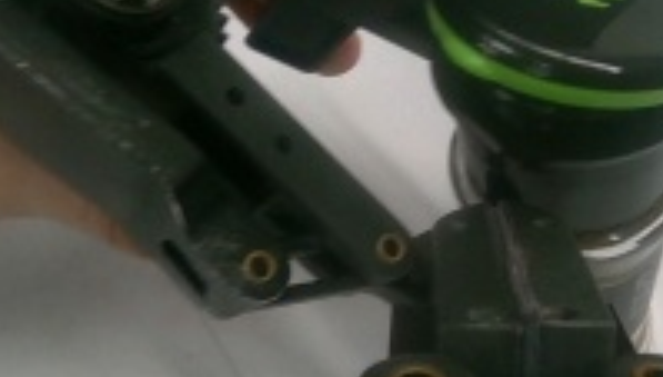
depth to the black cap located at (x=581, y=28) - 85 millimeters
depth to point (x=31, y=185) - 138 millimeters
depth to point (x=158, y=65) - 108 millimeters
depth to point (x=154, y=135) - 99 millimeters
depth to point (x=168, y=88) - 110 millimeters
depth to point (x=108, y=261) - 229 millimeters
